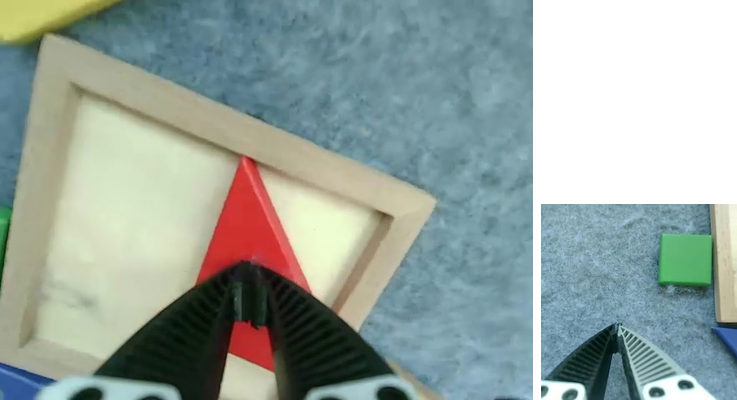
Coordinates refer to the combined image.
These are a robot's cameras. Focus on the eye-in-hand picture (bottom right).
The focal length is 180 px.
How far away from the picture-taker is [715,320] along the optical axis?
0.431 feet

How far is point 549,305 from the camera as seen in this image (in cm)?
13.2

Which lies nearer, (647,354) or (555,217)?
(647,354)

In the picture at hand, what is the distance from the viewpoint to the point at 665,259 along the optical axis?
0.414 feet

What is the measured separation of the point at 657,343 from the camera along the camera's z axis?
0.130 meters

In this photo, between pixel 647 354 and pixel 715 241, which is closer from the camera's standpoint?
pixel 647 354

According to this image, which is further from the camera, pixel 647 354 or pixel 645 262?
pixel 645 262

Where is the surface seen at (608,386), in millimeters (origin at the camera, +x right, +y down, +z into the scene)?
(-22, 59, 128)

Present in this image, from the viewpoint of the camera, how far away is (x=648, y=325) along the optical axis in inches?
5.15

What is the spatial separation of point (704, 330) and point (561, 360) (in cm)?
10.3

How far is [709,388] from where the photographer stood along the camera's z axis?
12.7cm

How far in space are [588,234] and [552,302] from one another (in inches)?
2.25

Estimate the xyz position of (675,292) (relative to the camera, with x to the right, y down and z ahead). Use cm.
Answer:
(2.6, -0.7, 13.3)

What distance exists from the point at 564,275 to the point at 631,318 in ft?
0.195

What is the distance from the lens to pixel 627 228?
0.449 feet

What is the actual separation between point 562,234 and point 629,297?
7.0 centimetres

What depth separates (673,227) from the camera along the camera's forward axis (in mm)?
137

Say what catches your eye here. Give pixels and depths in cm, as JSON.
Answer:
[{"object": "green square", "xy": [685, 259], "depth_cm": 12.6}]
